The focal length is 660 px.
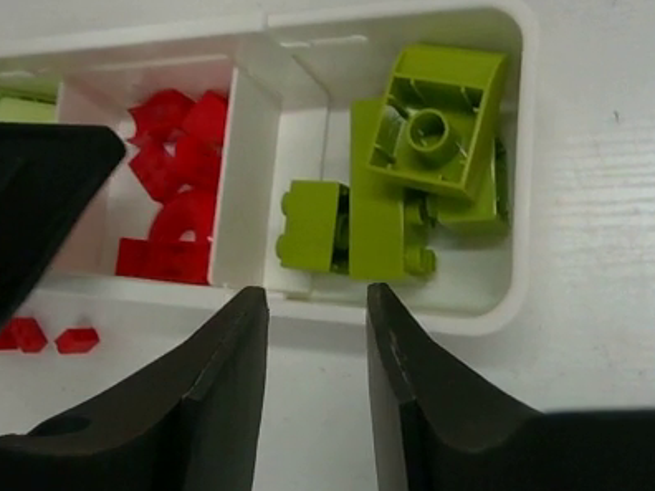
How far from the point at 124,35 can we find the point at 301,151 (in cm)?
8.1

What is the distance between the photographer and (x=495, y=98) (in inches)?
7.56

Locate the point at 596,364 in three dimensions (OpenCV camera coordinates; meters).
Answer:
(0.090, 0.040, 0.218)

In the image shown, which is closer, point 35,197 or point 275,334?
point 35,197

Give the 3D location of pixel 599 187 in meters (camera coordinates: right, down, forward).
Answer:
(0.095, -0.020, 0.225)

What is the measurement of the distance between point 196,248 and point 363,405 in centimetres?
8.9

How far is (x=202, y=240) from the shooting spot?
0.858 ft

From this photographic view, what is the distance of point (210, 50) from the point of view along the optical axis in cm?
23.4

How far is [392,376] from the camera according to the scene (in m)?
0.094

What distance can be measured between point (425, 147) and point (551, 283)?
0.239 feet

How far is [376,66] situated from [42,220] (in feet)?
0.403

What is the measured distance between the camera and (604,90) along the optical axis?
0.749 feet

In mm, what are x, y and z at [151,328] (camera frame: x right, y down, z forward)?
(-77, 36, 291)

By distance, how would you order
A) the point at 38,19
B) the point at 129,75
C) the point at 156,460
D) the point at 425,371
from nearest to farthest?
the point at 156,460
the point at 425,371
the point at 129,75
the point at 38,19

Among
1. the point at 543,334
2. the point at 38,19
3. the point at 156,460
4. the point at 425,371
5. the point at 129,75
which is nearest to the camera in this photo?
the point at 156,460

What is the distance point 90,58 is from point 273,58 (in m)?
0.076

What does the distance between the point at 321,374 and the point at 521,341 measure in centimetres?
7.7

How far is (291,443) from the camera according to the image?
0.258 metres

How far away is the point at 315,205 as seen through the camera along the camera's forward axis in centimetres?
22.9

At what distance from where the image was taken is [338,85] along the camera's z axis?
0.249 meters

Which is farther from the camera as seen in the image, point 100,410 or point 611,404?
point 611,404

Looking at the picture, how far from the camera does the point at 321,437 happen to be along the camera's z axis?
0.253 meters

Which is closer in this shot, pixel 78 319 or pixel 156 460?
pixel 156 460
